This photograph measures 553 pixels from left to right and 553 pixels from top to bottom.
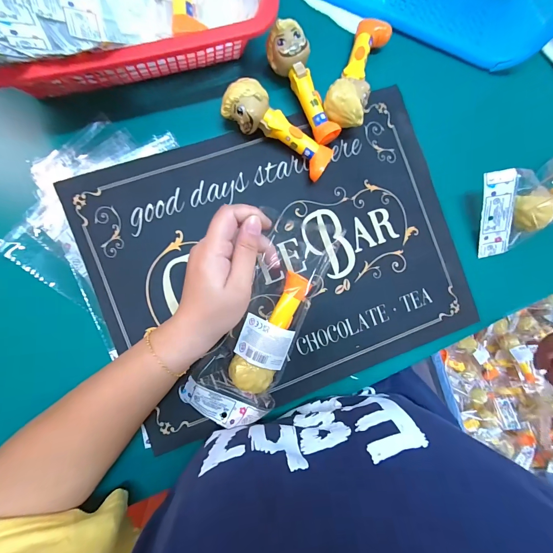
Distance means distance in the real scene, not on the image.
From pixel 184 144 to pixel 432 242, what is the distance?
11.87 inches

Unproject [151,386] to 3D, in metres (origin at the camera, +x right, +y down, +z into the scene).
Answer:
(-0.108, 0.095, 0.252)

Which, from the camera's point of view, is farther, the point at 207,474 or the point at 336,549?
the point at 207,474

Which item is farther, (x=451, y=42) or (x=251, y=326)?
(x=451, y=42)

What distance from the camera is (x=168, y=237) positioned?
0.305 meters

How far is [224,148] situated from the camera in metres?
0.318

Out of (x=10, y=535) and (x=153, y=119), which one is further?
(x=153, y=119)

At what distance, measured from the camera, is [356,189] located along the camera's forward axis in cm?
33.1

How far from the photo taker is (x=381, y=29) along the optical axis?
318mm

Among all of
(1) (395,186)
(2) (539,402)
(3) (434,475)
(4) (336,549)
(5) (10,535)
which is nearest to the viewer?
(4) (336,549)

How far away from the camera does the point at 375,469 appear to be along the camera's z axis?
189 mm

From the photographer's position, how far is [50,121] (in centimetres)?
31.8

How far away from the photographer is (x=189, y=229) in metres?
0.309

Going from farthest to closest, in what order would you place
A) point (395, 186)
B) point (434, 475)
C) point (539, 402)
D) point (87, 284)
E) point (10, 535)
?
point (539, 402) → point (395, 186) → point (87, 284) → point (10, 535) → point (434, 475)

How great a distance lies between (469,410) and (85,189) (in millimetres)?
1028

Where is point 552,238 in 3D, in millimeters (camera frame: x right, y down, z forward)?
(351, -48, 370)

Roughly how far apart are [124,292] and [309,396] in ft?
0.732

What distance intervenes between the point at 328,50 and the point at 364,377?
392mm

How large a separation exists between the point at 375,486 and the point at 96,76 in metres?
0.406

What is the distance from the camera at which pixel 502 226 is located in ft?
1.084

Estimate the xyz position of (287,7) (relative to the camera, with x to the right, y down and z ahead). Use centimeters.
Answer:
(1.3, -31.8, 34.3)

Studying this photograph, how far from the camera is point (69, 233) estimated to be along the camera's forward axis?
300 millimetres

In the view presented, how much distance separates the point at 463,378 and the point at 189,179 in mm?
884
